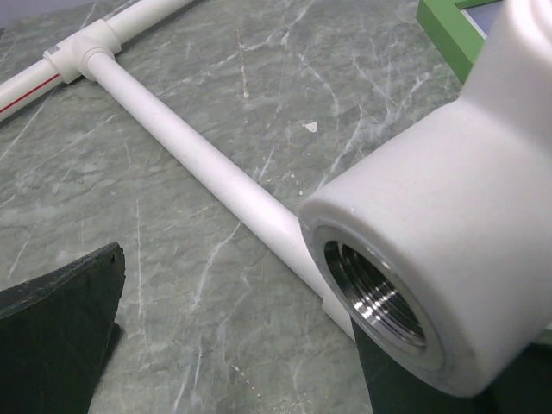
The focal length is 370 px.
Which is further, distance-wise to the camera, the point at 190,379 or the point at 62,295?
the point at 190,379

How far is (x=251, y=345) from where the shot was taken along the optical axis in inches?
8.19

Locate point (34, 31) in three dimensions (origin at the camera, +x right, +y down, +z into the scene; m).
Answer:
(-0.284, -0.207, 0.415)

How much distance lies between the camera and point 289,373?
7.82 inches

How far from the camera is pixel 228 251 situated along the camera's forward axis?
240 mm

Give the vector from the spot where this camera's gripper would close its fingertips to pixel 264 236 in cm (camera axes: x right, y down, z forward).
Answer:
(1.0, -0.1, 7.3)

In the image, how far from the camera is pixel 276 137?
0.289 m

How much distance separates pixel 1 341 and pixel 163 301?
15.9 centimetres

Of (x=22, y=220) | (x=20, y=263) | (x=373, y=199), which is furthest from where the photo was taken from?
(x=22, y=220)

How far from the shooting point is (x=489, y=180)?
64mm

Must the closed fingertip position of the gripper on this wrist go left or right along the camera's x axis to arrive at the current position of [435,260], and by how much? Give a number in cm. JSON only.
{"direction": "right", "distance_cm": 4.1}

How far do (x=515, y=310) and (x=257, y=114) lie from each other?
0.267m

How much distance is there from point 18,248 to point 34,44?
0.273m

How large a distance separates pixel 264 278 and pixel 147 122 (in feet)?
0.503

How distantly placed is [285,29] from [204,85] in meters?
0.102

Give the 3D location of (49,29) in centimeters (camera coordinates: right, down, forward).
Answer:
(-26.4, -20.7, 41.3)

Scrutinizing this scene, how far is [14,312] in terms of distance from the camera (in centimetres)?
7.6

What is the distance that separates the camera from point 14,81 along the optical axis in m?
0.320

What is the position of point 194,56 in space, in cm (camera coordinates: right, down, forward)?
(-7.9, -14.5, 35.4)

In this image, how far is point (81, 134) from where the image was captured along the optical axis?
0.313 metres

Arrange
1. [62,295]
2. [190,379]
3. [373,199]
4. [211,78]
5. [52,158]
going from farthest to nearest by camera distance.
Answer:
[211,78] > [52,158] > [190,379] > [62,295] > [373,199]

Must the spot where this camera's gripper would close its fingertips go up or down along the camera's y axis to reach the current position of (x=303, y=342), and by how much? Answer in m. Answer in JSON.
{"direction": "down", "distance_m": 0.057}

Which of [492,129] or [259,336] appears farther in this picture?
[259,336]

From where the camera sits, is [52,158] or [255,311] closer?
[255,311]

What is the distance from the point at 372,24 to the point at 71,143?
0.959ft

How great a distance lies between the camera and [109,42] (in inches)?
13.54

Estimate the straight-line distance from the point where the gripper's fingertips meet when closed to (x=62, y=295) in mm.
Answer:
67
